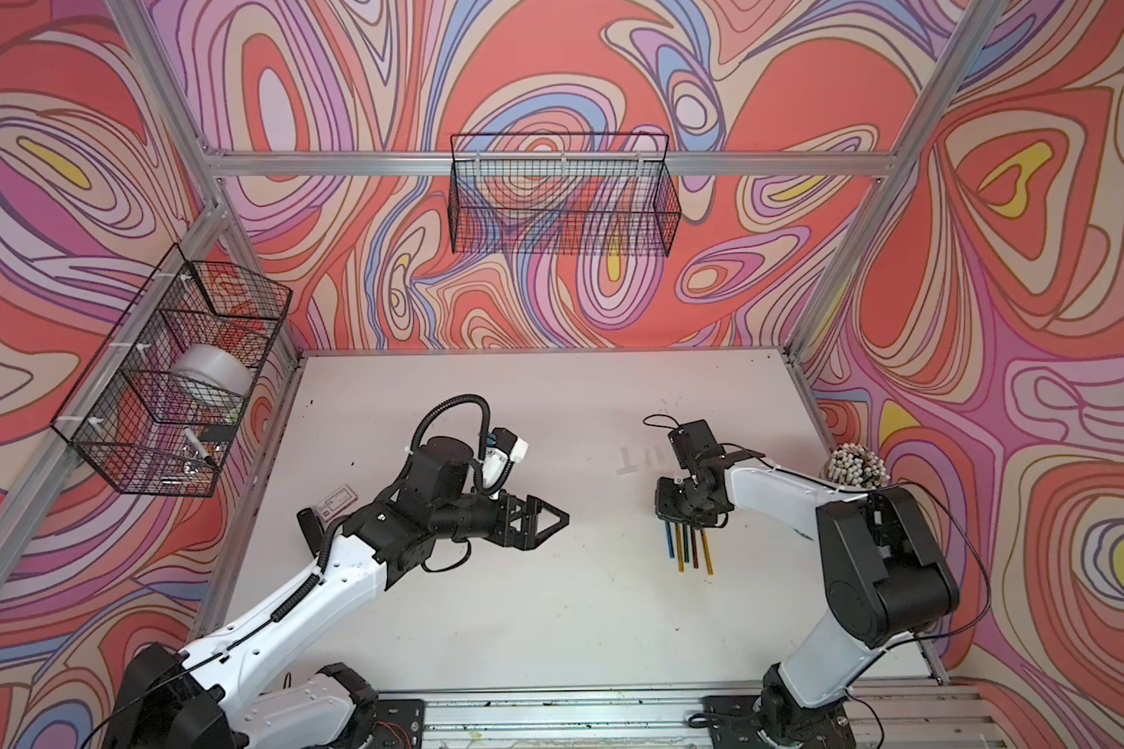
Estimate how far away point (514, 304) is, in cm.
117.3
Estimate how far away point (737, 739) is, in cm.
73.8
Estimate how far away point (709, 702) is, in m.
0.77
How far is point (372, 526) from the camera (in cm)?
56.3
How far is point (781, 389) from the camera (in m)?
1.18
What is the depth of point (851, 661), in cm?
54.5
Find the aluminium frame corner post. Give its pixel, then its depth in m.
(291, 347), 1.223 m
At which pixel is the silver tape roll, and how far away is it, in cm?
(219, 378), 73.9 cm
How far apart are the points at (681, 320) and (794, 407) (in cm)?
30.8
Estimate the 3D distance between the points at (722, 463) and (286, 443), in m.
0.84
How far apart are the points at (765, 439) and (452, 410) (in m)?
0.77
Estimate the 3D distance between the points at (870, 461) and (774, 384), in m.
0.38
